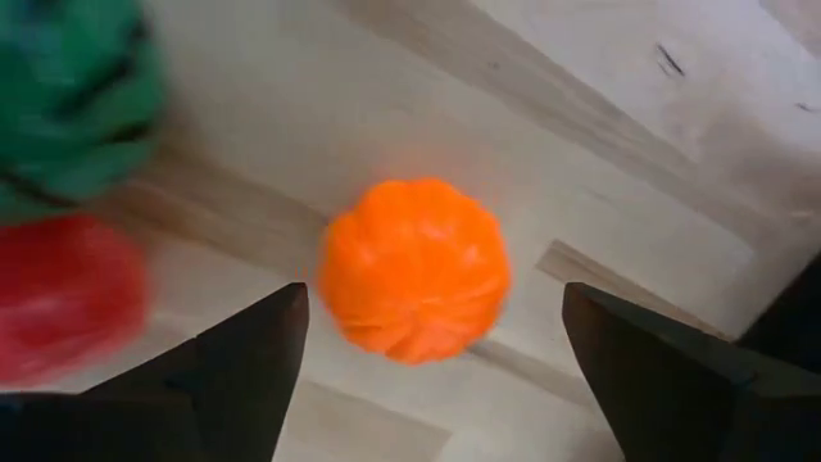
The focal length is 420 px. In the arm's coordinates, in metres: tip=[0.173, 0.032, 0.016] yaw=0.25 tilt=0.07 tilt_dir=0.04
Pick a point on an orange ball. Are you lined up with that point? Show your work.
Orange ball: pixel (414, 271)
Going straight down, the gripper lands at: (448, 298)
Error right in the image ≈ -0.009 m
Error up in the image ≈ 0.012 m
Image right, in the arm's axes = (cos(yaw), sin(yaw)) = (cos(0.25), sin(0.25)) = (0.969, 0.247)
Image up, in the arm's axes = (-sin(yaw), cos(yaw)) = (-0.247, 0.969)
Move = error right × image right + error up × image up = -0.009 × (0.969, 0.247) + 0.012 × (-0.247, 0.969) = (-0.012, 0.009) m
Goal = tip + move = (0.173, 0.032) + (-0.012, 0.009) = (0.161, 0.041) m
Distance to move = √((-0.012)² + 0.009²) = 0.015 m
Lined up (within 0.02 m)? 0.015 < 0.02, so yes
